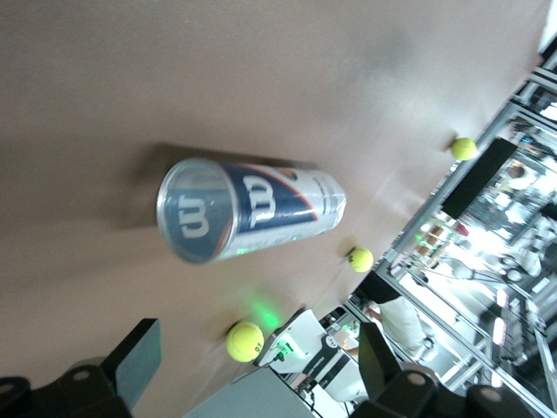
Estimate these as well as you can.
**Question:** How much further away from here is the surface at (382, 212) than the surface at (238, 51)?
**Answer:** 68.9 centimetres.

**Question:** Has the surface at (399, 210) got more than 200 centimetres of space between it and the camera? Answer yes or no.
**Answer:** No.

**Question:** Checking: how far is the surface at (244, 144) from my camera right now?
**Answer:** 29.5 centimetres.

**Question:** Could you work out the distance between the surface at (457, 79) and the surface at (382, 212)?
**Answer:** 38.1 centimetres.

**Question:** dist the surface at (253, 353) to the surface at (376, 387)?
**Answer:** 50.2 centimetres.

